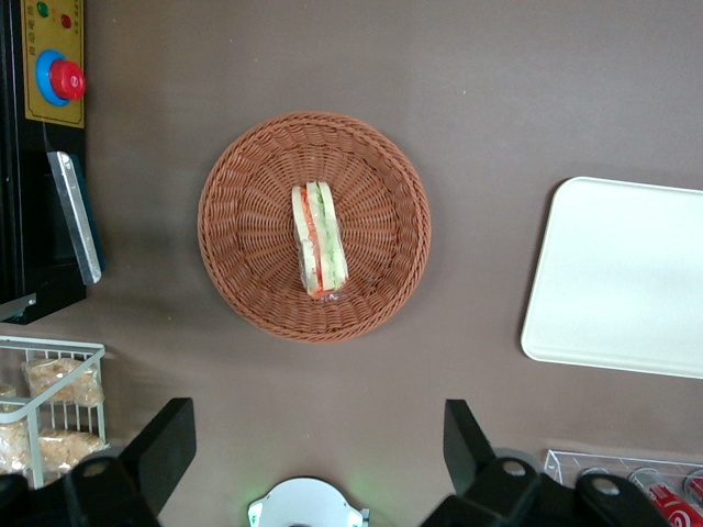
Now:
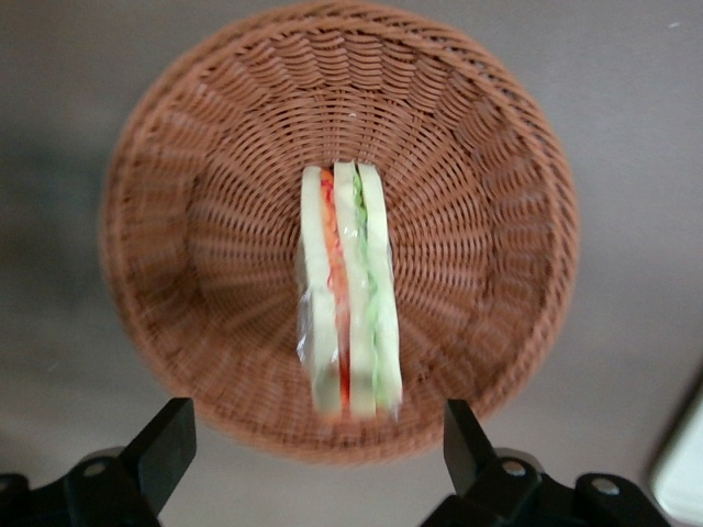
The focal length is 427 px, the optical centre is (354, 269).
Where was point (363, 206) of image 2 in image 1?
[322, 202]
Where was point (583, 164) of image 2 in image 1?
[437, 165]
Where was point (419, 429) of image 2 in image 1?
[371, 316]
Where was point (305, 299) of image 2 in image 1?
[299, 247]
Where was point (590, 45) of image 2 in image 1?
[426, 107]
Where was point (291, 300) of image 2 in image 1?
[295, 259]
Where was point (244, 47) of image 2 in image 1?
[257, 137]
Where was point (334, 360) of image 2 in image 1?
[314, 268]
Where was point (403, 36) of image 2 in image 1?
[327, 123]
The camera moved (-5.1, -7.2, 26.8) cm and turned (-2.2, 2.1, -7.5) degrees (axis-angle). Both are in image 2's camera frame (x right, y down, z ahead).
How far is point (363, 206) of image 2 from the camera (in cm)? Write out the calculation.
Same point in image 1: (322, 202)
Lens distortion: small
Without the rotation = (322, 202) rotated by (2.2, -2.1, 7.5) degrees = (316, 180)
Parallax in x = 316 - 363 = -47 px
Pixels from centre = 316 - 354 = -38 px
Depth = (focal length × move right - pixels from centre × move ahead) / parallax = (427 × (-5.1) - (-38) × 26.8) / (-47) = (-2177.7 - (-1018.4)) / (-47) = -1159.3 / (-47) = 24.7 cm
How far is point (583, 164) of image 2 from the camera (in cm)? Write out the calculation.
Same point in image 1: (437, 165)
Lens distortion: small
Without the rotation = (437, 165) rotated by (2.2, -2.1, 7.5) degrees = (436, 159)
Parallax in x = 436 - 583 = -147 px
Pixels from centre = 436 - 354 = 82 px
Depth = (focal length × move right - pixels from centre × move ahead) / parallax = (427 × (-5.1) - 82 × 26.8) / (-147) = (-2177.7 - 2197.6) / (-147) = -4375.3 / (-147) = 29.8 cm
